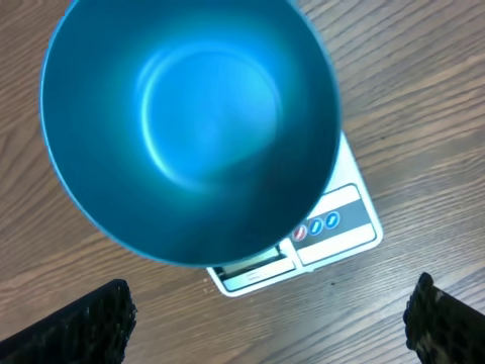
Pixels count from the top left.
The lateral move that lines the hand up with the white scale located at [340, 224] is 5 centimeters right.
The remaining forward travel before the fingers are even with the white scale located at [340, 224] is 15 centimeters.
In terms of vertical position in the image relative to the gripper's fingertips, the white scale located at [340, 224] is further up.
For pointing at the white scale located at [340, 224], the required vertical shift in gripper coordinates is down.
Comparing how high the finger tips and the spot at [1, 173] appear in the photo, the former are lower.
